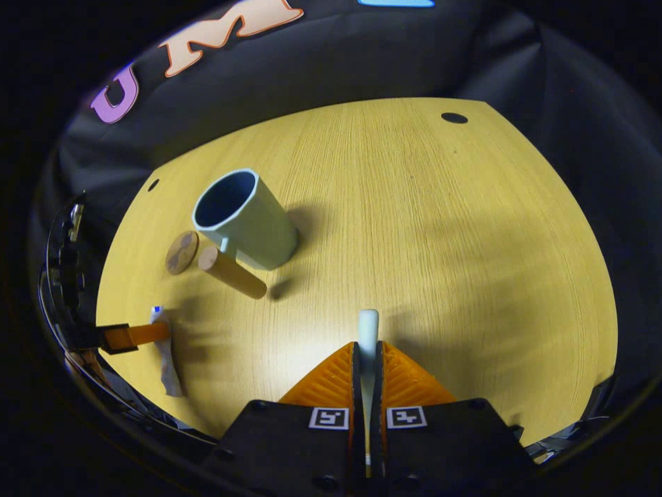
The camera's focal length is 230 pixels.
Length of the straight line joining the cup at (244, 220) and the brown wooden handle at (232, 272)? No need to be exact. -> 5 cm
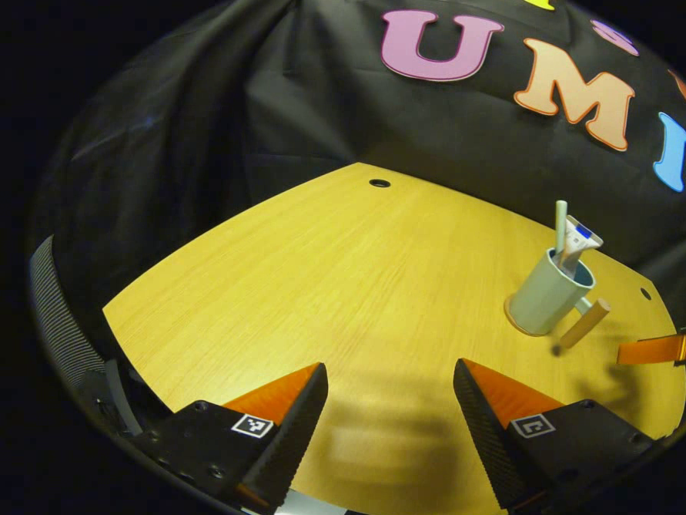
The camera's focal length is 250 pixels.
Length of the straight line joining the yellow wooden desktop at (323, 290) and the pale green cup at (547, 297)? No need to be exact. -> 26 cm
